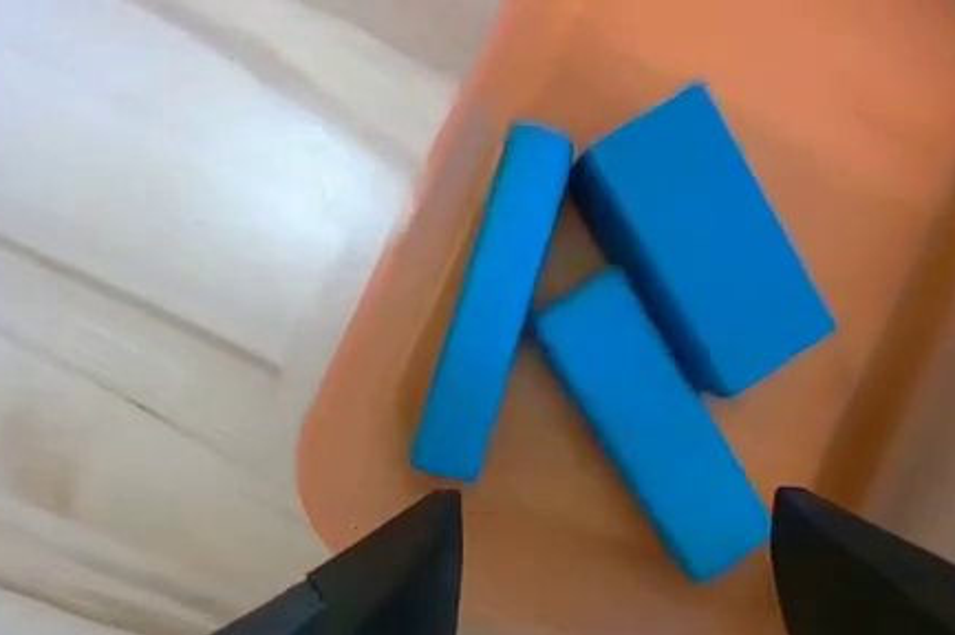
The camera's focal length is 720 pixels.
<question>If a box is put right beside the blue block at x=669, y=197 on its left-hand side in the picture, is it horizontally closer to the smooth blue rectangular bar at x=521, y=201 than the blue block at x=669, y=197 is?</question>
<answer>yes</answer>
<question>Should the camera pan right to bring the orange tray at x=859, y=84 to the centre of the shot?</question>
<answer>yes</answer>
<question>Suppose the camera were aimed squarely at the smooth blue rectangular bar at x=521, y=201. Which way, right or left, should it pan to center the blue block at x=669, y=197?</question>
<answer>right</answer>
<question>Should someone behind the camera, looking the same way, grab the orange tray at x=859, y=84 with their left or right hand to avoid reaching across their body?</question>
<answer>right</answer>
